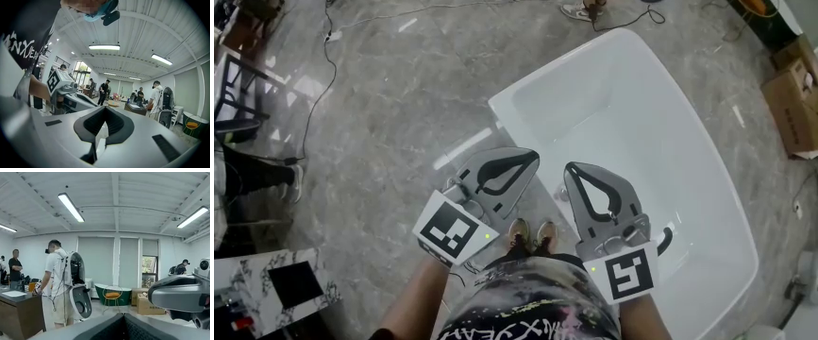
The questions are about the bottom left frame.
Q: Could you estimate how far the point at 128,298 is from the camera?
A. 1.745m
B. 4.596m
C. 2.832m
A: C
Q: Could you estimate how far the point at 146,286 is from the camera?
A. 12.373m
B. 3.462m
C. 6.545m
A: B
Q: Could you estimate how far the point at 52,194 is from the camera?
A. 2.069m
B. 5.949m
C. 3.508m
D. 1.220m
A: A
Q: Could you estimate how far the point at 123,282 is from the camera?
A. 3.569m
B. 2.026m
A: A
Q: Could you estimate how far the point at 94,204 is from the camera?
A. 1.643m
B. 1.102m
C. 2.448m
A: C
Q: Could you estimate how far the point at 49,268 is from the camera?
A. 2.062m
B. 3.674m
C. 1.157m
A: C
